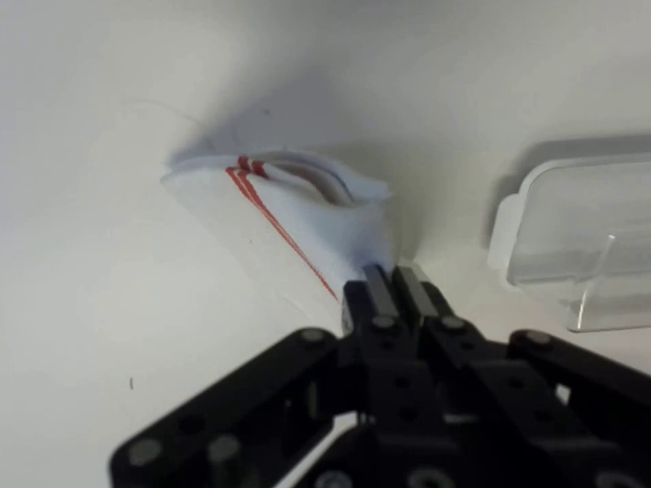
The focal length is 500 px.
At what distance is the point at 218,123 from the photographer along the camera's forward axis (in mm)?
284

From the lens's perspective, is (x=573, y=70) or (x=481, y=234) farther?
(x=481, y=234)

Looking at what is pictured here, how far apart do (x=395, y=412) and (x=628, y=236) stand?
35.2 centimetres

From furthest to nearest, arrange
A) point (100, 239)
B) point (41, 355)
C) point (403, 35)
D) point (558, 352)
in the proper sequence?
1. point (41, 355)
2. point (100, 239)
3. point (403, 35)
4. point (558, 352)

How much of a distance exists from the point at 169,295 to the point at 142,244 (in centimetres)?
4.6

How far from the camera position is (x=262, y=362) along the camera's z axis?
0.359 ft

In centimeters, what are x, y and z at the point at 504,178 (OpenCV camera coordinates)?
(11.9, -4.4, 34.0)

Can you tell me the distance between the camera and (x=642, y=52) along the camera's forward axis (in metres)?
0.31

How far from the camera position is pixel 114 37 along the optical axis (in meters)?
0.25

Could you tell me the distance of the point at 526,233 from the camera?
1.179 feet

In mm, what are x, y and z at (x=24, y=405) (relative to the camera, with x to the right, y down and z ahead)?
(-234, 126, 373)

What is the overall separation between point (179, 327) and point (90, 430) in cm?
13.5

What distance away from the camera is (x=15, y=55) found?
0.25 m

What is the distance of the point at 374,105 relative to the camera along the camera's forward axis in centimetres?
29.6

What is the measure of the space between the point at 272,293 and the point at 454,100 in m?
0.18

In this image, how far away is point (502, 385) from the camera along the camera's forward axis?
0.328 ft

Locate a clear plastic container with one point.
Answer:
(634, 234)
